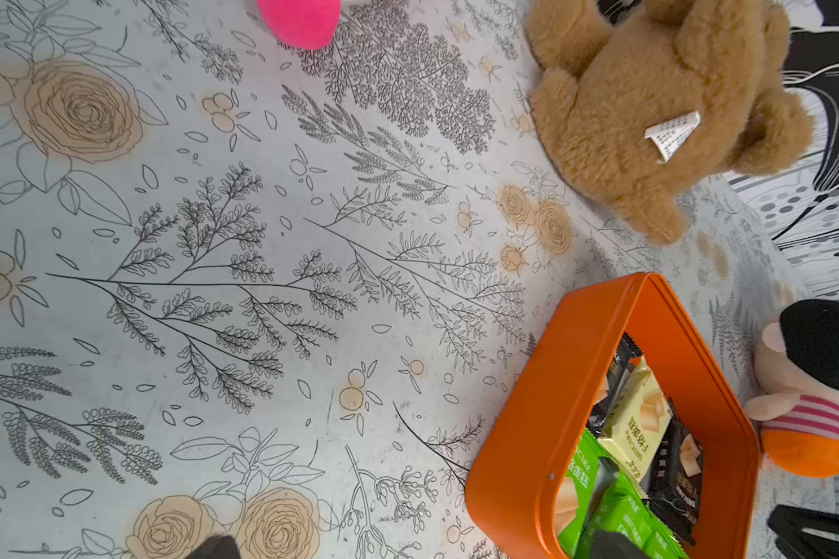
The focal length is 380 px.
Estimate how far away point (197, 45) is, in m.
0.18
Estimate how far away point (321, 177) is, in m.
0.20
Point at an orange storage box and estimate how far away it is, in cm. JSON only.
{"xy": [520, 463], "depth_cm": 20.2}
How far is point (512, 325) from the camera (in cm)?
26.2
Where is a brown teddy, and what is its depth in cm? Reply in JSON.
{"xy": [661, 111], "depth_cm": 23.7}
